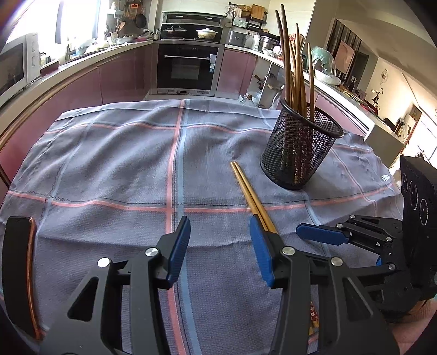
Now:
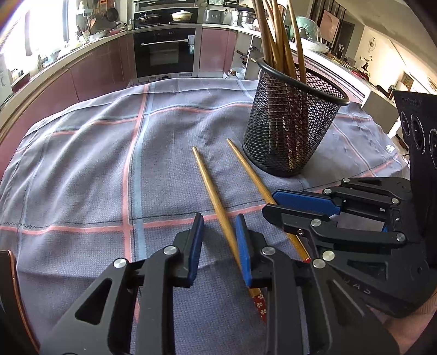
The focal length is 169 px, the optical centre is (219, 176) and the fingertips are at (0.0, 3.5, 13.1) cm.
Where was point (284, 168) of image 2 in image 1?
[290, 182]
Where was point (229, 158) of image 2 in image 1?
[250, 170]
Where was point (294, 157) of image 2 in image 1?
[299, 174]
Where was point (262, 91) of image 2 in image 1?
[280, 123]
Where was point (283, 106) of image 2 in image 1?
[295, 136]
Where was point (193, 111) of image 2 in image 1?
[222, 130]
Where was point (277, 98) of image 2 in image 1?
[291, 129]
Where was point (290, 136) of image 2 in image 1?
[298, 158]
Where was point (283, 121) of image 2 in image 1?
[293, 146]
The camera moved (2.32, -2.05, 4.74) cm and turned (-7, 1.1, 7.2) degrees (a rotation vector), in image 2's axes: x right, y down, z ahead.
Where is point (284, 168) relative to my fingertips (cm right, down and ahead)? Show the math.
In image 1: (290, 182)
Lens distortion: small
With the camera's turn undone = (290, 182) rotated by (7, -1.1, -7.2) degrees = (286, 153)
Parallax in y = 153 - 168 = -15 px
Pixels from centre = 153 - 176 = -23 px
Depth = (focal length * move down - pixels from centre * move ahead) / parallax = (169 * (-2.05) - (-23) * 4.74) / (-15) = (-346.45 - (-109.02)) / (-15) = -237.43 / (-15) = 15.8 cm
Right of the camera ≈ 6.4 cm
Down from the camera ≈ -0.8 cm
Offset = (right, down, depth) - fingertips = (6.4, -0.8, 15.8) - (0.0, 3.5, 13.1) = (6.4, -4.3, 2.7) cm
Between the fingers? no
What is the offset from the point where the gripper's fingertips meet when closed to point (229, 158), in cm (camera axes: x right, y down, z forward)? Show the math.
In image 1: (250, 170)
Lens distortion: small
With the camera's turn undone = (250, 170) rotated by (7, -1.1, -7.2) degrees = (245, 146)
Parallax in x = 245 - 229 = 16 px
Pixels from centre = 245 - 219 = 26 px
Depth = (focal length * move right - pixels from centre * move ahead) / parallax = (169 * 2.32 - 26 * 4.74) / 16 = (392.08 - 123.24) / 16 = 268.84 / 16 = 16.8 cm
Right of the camera = (x - centre x) * depth / focal length = (229 - 219) * 16.8 / 169 = 1.0 cm
Down from the camera = (y - centre y) * depth / focal length = (158 - 176) * 16.8 / 169 = -1.8 cm
Offset = (right, down, depth) - fingertips = (1.0, -1.8, 16.8) - (0.0, 3.5, 13.1) = (1.0, -5.3, 3.7) cm
Between the fingers? no
